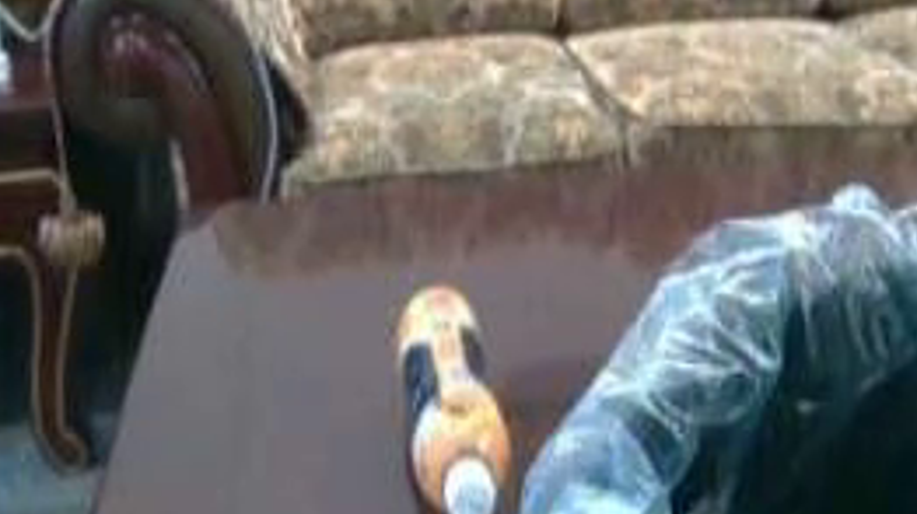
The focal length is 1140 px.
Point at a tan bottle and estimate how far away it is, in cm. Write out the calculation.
Position in the image: (460, 438)
Opposite edges: (408, 416), (494, 405)
Size in the image = sqrt((494 - 408)**2 + (416 - 405)**2) = 87 px
Actual size ~ 6.0 cm
Depth = focal length * actual size / size in the image = 1140 * 6.0 / 87 = 78.6 cm
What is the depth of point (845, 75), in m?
1.84
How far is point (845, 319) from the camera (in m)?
0.23
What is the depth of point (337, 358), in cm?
100.1
